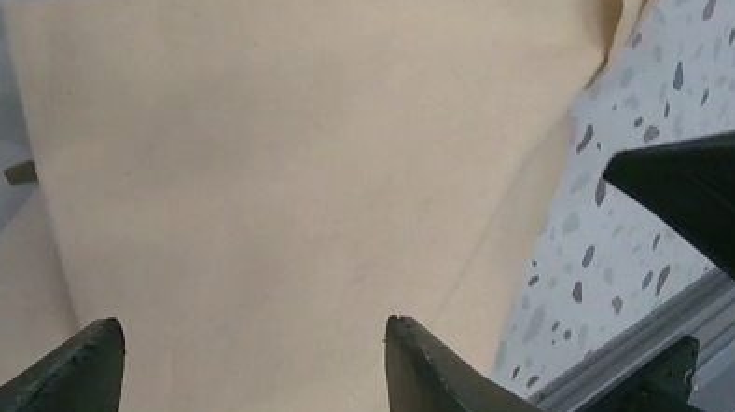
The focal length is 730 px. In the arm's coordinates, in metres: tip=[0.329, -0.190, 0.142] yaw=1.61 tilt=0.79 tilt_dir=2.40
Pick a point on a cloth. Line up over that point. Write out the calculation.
Cloth: pixel (303, 142)
Going straight down, the gripper lands at: (111, 225)
Error right in the image ≈ 0.061 m
Error up in the image ≈ 0.018 m
Image right, in the arm's axes = (cos(yaw), sin(yaw)) = (cos(1.61), sin(1.61)) = (-0.039, 0.999)
Image up, in the arm's axes = (-sin(yaw), cos(yaw)) = (-0.999, -0.039)
Move = error right * image right + error up * image up = 0.061 * (-0.039, 0.999) + 0.018 * (-0.999, -0.039) = (-0.020, 0.060) m
New position = tip + move = (0.329, -0.190) + (-0.020, 0.060) = (0.309, -0.130) m
Length of the move = sqrt((-0.020)^2 + 0.060^2) = 0.063 m
Lined up before moving (within 0.02 m)? 0.063 >= 0.02, so no
